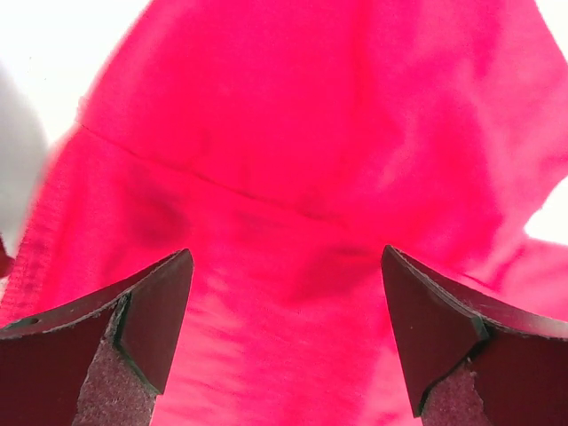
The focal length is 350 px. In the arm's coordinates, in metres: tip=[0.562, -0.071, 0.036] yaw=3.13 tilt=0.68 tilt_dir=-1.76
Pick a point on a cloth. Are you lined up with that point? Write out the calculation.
Cloth: at (282, 139)
Going straight down, the gripper lands at: (280, 246)
Gap right in the picture ≈ 0.001 m
Gap up in the picture ≈ 0.050 m
Picture right, in the arm's axes = (cos(yaw), sin(yaw)) = (cos(3.13), sin(3.13)) = (-1.000, 0.012)
Picture up, in the arm's axes = (-sin(yaw), cos(yaw)) = (-0.012, -1.000)
Move = gap right * picture right + gap up * picture up = 0.001 * (-1.000, 0.012) + 0.050 * (-0.012, -1.000) = (-0.002, -0.050) m
Target = tip + move = (0.562, -0.071) + (-0.002, -0.050) = (0.560, -0.121) m
Distance to move = sqrt((-0.002)^2 + (-0.050)^2) = 0.050 m
Lined up (within 0.02 m)? 0.050 >= 0.02, so no
